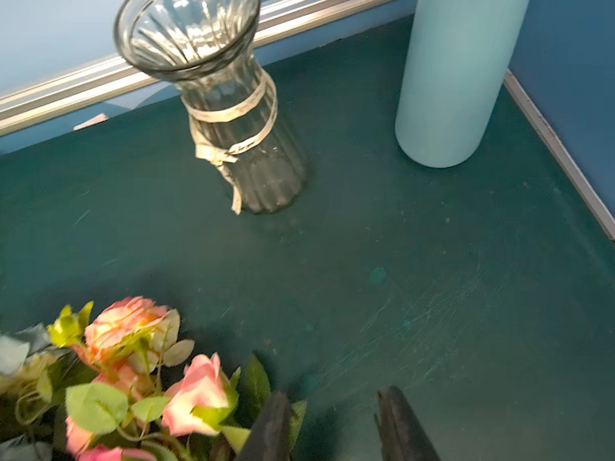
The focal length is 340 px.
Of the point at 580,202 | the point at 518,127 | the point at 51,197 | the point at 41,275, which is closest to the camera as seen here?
the point at 580,202

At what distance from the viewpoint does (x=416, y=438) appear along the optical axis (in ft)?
0.23

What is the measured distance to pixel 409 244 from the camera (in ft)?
1.21

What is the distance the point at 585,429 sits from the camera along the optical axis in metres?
0.29

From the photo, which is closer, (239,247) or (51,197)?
(239,247)

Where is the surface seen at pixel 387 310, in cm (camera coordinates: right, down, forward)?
(8.4, 7.6, 34.9)

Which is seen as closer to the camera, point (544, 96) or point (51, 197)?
point (544, 96)

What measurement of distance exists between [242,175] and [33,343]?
24.8 cm

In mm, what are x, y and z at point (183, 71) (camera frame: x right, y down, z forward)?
(-79, -96, 222)

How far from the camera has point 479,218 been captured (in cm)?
36.7

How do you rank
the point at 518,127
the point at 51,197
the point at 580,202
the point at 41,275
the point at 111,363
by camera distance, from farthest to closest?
the point at 51,197 > the point at 41,275 > the point at 518,127 > the point at 580,202 > the point at 111,363

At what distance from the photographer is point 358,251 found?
0.38 meters

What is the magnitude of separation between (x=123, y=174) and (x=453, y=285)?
434mm

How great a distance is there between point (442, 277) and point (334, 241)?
12.1 centimetres

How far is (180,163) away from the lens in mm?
460

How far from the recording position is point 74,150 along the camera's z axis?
500 millimetres

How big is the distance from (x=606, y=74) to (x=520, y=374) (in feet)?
0.94

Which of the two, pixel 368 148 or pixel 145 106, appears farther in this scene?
pixel 145 106

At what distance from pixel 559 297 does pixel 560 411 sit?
0.323 feet

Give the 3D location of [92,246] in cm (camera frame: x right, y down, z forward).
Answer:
(-26.2, 1.8, 43.4)

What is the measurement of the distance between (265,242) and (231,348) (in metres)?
0.11

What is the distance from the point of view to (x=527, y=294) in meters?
0.33

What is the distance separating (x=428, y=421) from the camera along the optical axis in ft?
1.01
